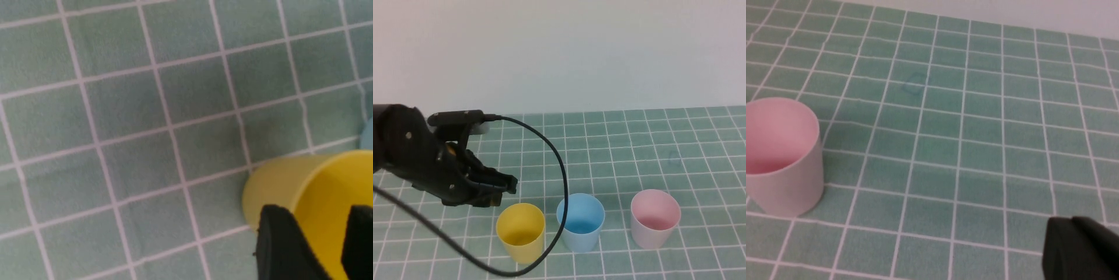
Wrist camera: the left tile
* **3D dist the blue cup near column 368, row 135 to pixel column 308, row 206:** 0.064 meters
* **depth at the blue cup near column 368, row 135:** 0.241 meters
* **pixel column 249, row 247 depth (from camera):** 0.238 meters
* **range to pixel column 109, row 135:** 0.221 meters
* **pixel column 320, row 121 depth estimate:** 0.249 meters
* **estimated depth of pixel column 223, row 137:** 0.236 meters
